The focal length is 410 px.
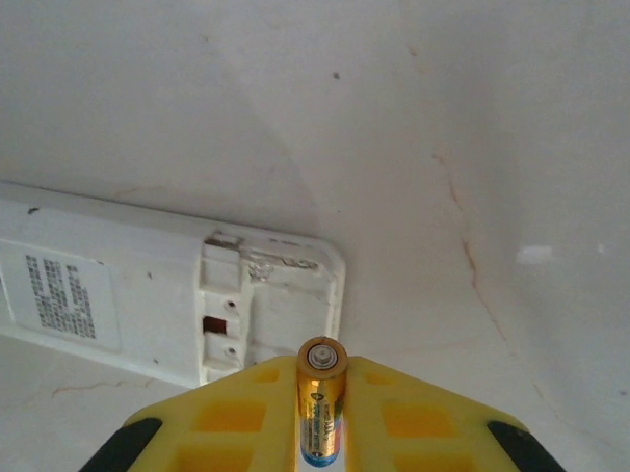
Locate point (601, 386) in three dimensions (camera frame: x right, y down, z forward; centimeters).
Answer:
(7.6, 4.0, 10.8)

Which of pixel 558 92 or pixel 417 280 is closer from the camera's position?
pixel 558 92

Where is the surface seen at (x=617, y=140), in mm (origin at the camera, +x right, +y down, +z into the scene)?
(65, -21, 87)

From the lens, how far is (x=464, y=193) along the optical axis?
9.9cm

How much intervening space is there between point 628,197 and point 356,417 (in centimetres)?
7.8

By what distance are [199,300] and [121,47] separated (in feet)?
0.23

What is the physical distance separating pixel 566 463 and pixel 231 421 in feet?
0.35

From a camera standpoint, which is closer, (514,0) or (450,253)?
(514,0)

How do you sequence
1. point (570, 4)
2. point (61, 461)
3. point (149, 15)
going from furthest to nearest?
point (61, 461)
point (149, 15)
point (570, 4)

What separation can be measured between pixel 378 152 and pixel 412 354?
0.06m

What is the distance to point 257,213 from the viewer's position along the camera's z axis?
0.377 feet

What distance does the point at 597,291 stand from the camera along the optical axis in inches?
3.91

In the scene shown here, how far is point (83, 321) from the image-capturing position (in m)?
0.12

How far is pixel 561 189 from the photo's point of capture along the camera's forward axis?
93 millimetres

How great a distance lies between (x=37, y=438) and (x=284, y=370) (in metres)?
0.17

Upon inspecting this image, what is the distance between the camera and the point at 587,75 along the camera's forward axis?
84 mm

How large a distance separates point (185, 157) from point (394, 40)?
0.207 feet

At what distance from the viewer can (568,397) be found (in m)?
0.11

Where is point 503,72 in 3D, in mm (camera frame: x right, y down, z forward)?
(41, -36, 88)

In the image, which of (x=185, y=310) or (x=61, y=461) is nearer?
(x=185, y=310)

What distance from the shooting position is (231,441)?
5.9 centimetres

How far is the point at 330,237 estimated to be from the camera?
0.11 meters

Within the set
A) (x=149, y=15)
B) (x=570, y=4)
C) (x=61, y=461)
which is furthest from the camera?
(x=61, y=461)
